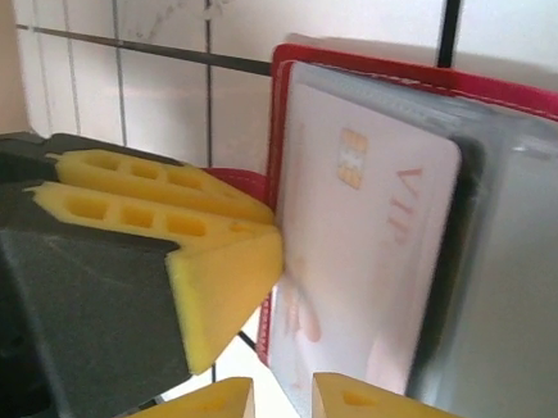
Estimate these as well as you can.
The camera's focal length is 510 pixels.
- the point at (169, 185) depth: 140 mm
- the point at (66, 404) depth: 118 mm
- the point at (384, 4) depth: 109 mm
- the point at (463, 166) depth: 89 mm
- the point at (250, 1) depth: 150 mm
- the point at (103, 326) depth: 111 mm
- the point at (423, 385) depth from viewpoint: 105 mm
